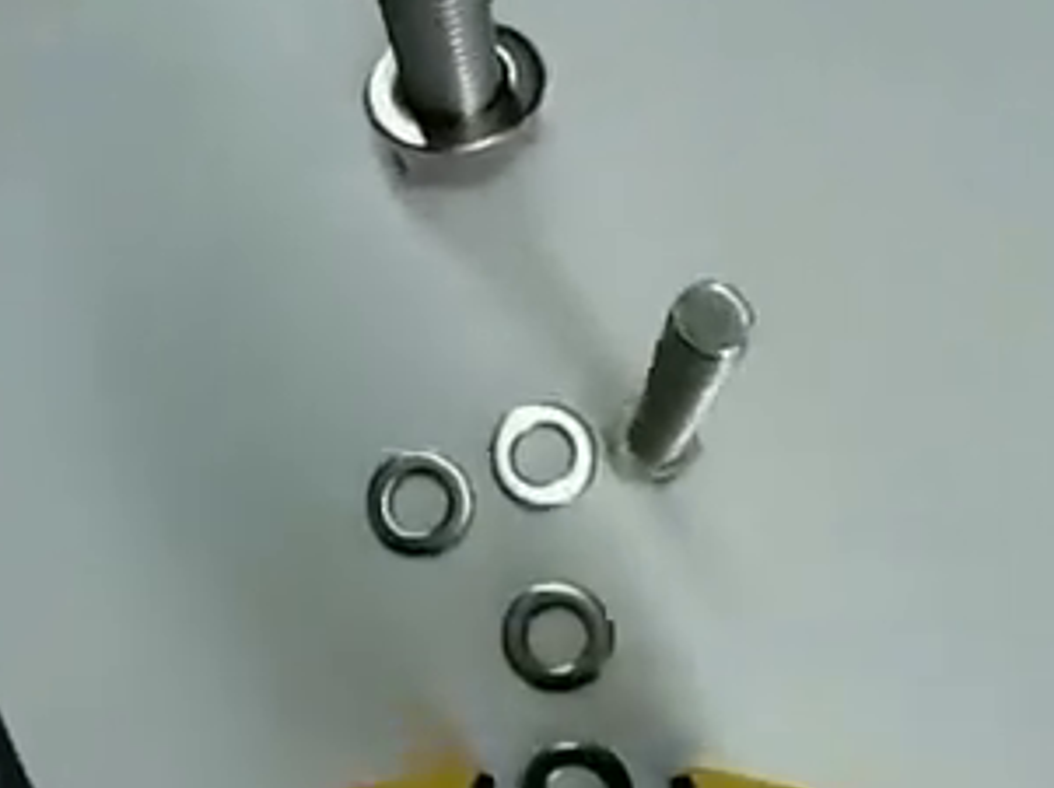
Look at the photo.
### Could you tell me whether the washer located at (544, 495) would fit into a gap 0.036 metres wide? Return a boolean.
true

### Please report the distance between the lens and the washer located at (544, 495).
~13.6 centimetres

